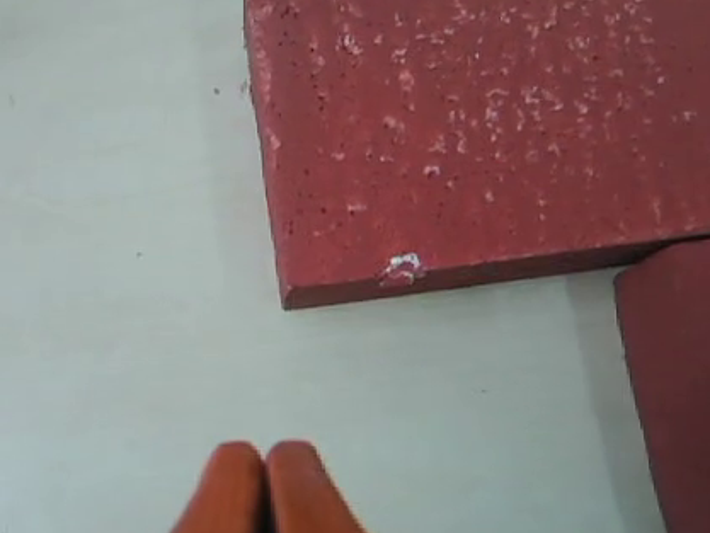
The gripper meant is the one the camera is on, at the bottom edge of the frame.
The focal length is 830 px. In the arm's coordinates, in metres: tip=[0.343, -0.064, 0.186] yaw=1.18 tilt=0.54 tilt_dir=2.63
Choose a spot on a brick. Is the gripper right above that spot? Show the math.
Brick: pixel (516, 103)
Spot straight below the gripper: (220, 465)
Gap right in the image ~ 0.099 m
Gap up in the image ~ 0.124 m
Image right, in the arm's axes = (cos(yaw), sin(yaw)) = (cos(1.18), sin(1.18)) = (0.381, 0.925)
Image up, in the arm's axes = (-sin(yaw), cos(yaw)) = (-0.925, 0.381)
Move = gap right * image right + gap up * image up = 0.099 * (0.381, 0.925) + 0.124 * (-0.925, 0.381) = (-0.077, 0.139) m
Target = tip + move = (0.343, -0.064) + (-0.077, 0.139) = (0.266, 0.075) m
Length of the move = sqrt((-0.077)**2 + 0.139**2) = 0.159 m
Lined up (within 0.02 m)? 0.159 >= 0.02, so no
